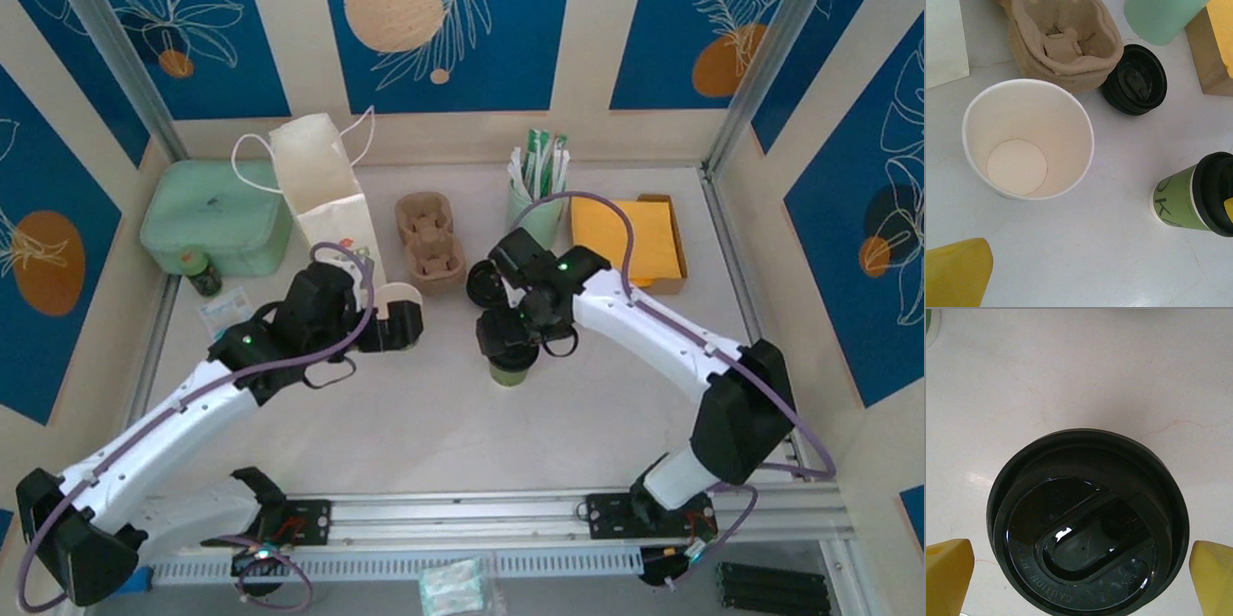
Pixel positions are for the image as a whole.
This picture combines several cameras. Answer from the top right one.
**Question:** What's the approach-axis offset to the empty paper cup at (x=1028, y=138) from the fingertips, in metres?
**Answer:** 0.191

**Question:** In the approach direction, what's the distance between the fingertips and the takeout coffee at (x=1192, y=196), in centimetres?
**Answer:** 13.6

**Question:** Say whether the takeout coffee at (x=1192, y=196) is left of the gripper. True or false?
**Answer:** false

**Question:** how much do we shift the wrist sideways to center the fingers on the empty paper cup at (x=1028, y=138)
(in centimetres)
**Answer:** 9.7 to the left

